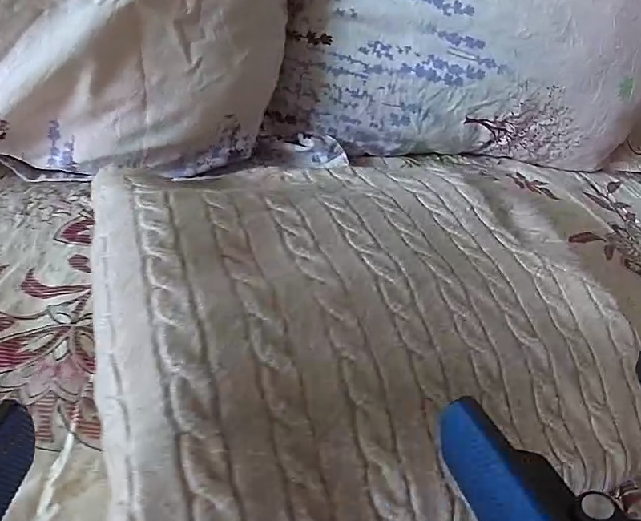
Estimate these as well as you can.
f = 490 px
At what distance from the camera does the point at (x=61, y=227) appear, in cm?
~27 cm

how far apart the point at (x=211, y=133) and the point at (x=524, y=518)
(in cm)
~28 cm

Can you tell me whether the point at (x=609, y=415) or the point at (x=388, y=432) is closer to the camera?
the point at (x=388, y=432)

